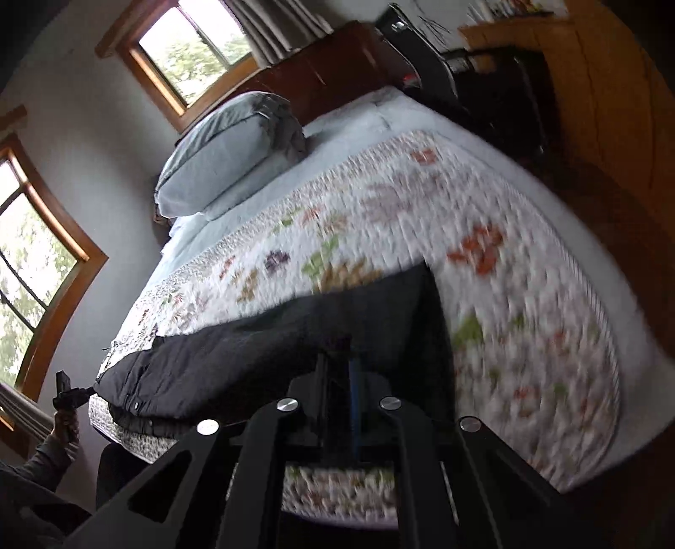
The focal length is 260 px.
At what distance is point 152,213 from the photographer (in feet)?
6.394

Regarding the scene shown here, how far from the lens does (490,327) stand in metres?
0.196

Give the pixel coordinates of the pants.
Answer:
(262, 338)

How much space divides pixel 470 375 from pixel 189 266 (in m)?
1.070

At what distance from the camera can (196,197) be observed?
1029mm

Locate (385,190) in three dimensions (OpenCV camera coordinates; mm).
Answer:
(92, -182, 454)

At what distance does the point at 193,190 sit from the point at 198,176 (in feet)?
0.233

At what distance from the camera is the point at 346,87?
1404 mm

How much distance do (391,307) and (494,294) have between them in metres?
0.102

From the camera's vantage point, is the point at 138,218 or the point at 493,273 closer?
the point at 493,273

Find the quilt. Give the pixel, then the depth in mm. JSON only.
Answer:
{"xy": [422, 211], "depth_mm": 348}

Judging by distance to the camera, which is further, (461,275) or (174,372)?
(174,372)

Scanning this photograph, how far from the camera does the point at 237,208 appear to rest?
1063 mm

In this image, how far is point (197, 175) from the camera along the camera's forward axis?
968 millimetres

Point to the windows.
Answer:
(194,42)

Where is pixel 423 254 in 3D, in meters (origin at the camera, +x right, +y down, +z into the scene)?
(0.105, -0.041, 0.296)

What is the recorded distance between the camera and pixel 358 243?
0.389 meters

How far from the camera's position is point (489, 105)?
0.774 meters

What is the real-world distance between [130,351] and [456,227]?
3.628 feet
